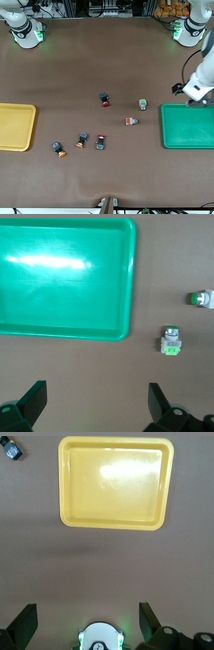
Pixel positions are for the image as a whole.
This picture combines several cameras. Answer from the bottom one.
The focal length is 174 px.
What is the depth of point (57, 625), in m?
0.733
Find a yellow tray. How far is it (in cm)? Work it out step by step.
Position in the image: (63, 484)
Edges: (59, 482), (169, 484)
Size in the image = √((169 − 59)² + (484 − 482)²) = 110 px
Real size ≈ 33.3 cm
Depth = focal length × real size ÷ size in the image = 174 × 33.3 ÷ 110 = 52.7 cm
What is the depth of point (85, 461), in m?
0.536
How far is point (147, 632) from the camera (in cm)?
12.3
